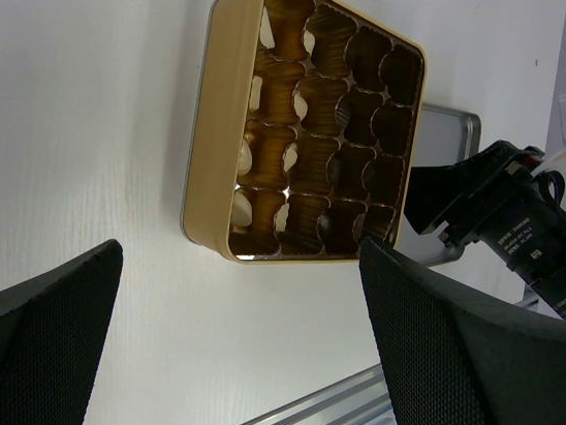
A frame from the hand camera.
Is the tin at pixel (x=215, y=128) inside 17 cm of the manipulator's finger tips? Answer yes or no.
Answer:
Yes.
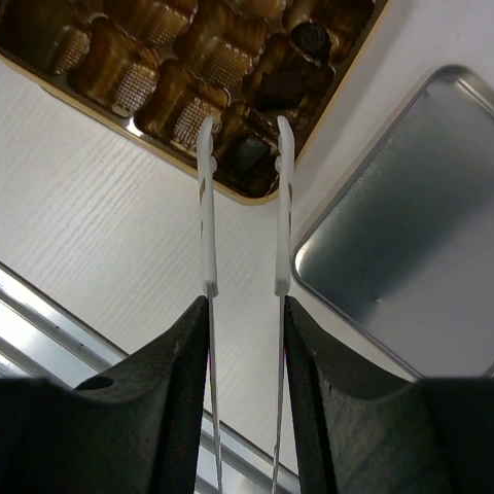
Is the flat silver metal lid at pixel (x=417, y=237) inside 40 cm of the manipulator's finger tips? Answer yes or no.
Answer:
Yes.
